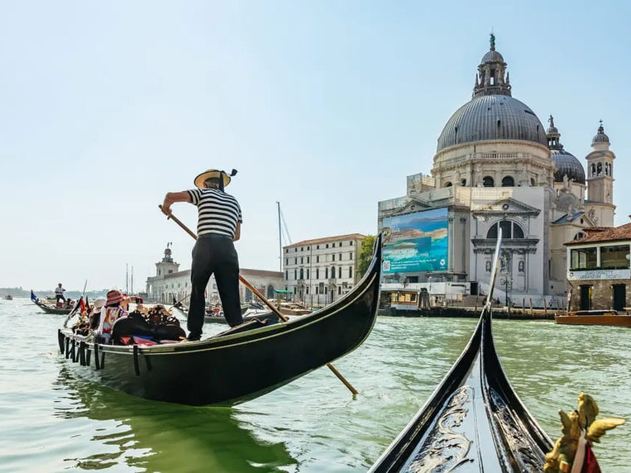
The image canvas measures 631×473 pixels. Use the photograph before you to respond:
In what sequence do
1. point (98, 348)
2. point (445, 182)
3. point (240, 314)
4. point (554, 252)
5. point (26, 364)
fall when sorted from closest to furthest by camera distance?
point (240, 314), point (98, 348), point (26, 364), point (554, 252), point (445, 182)

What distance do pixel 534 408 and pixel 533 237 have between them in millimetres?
27012

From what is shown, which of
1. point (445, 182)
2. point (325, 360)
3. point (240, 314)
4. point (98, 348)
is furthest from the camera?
point (445, 182)

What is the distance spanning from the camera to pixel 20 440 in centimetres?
312

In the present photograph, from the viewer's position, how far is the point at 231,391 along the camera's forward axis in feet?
10.9

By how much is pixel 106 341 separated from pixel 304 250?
131ft

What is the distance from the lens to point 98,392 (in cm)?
453

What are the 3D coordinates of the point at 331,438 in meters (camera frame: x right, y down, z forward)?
(0.10, 1.23, 3.33)

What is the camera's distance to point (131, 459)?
2785 mm

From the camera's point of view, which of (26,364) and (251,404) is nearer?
(251,404)

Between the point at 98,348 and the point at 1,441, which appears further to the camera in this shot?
the point at 98,348

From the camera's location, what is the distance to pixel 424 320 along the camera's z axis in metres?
21.5

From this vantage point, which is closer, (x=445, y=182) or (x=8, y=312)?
(x=8, y=312)

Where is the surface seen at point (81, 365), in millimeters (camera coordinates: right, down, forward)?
(-2305, 1267, 5379)

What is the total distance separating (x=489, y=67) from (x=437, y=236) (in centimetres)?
1651

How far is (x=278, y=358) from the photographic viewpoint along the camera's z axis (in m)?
3.06

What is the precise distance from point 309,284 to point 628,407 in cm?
3927

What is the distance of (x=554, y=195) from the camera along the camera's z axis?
30639 millimetres

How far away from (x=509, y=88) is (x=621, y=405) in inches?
1544

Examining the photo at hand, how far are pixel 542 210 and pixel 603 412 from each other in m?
27.3

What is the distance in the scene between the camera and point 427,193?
3273 cm

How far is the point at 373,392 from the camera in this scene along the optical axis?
4992 millimetres

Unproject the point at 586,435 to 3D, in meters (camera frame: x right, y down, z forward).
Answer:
(0.51, 0.38, 1.04)
